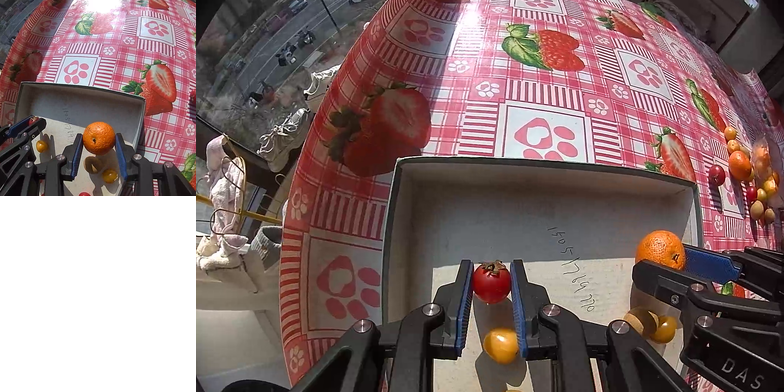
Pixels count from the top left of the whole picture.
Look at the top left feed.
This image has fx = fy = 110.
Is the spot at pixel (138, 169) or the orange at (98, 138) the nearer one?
the spot at pixel (138, 169)
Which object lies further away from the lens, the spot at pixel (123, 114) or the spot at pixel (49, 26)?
the spot at pixel (49, 26)
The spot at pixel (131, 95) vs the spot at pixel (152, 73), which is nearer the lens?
the spot at pixel (131, 95)
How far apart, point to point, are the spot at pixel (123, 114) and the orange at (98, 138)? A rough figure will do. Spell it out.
six centimetres
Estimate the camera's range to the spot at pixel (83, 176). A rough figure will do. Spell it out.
fourteen centimetres
